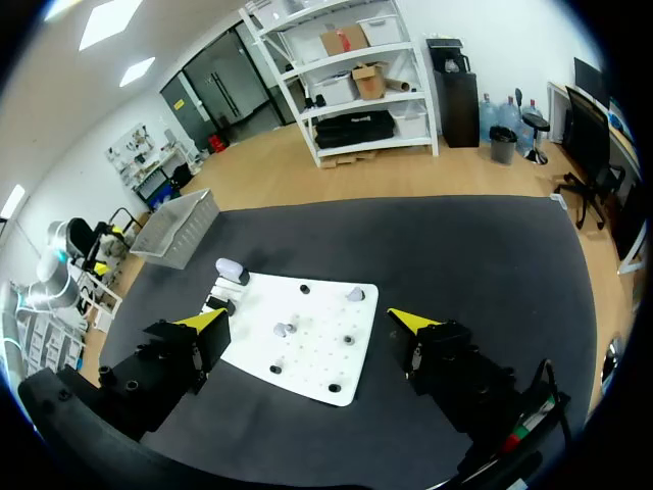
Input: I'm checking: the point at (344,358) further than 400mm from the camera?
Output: no
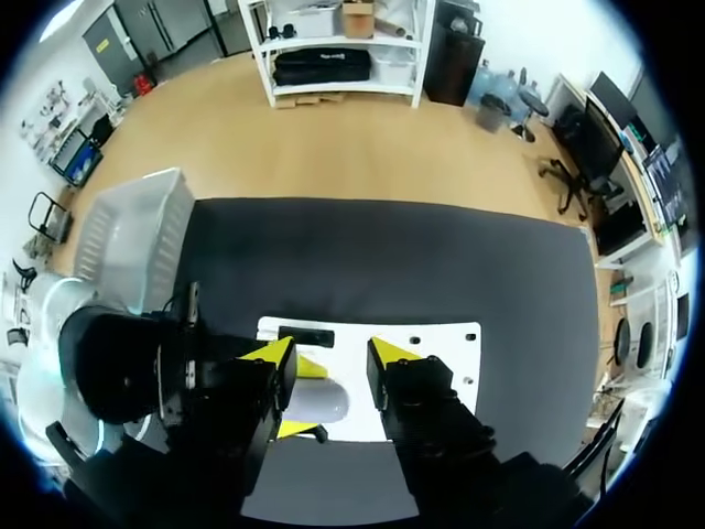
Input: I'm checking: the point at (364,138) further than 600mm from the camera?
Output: yes
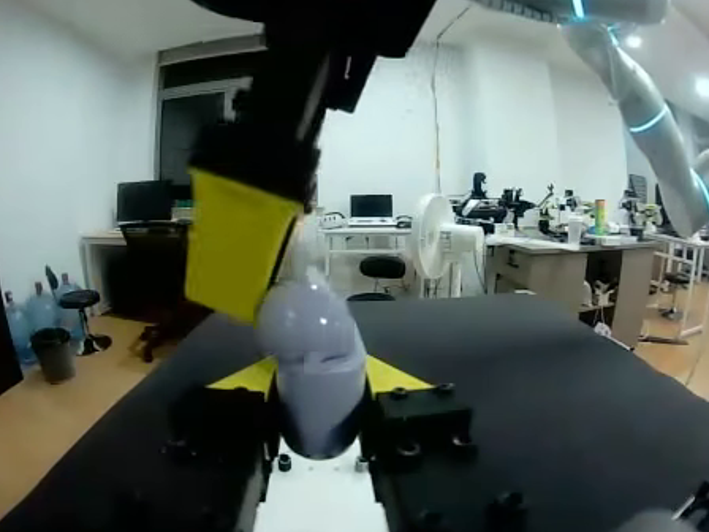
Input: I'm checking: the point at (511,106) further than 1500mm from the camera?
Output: yes
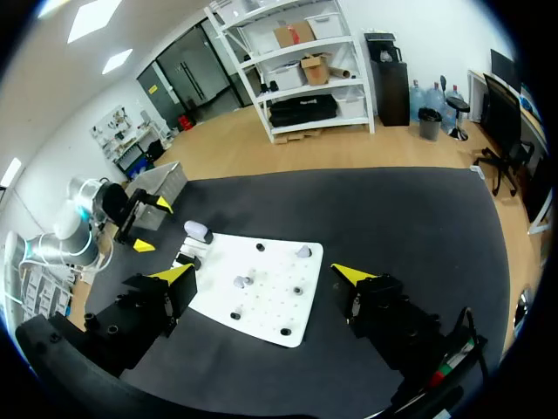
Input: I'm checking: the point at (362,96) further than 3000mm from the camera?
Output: no
